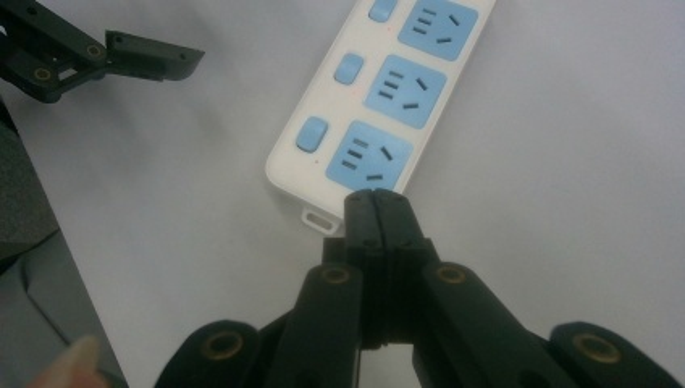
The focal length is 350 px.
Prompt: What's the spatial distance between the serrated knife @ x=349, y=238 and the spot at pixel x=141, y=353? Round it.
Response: Not found.

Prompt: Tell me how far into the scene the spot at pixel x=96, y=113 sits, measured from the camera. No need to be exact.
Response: ~231 millimeters.

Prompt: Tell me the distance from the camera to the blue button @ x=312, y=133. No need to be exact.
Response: ~181 millimeters.

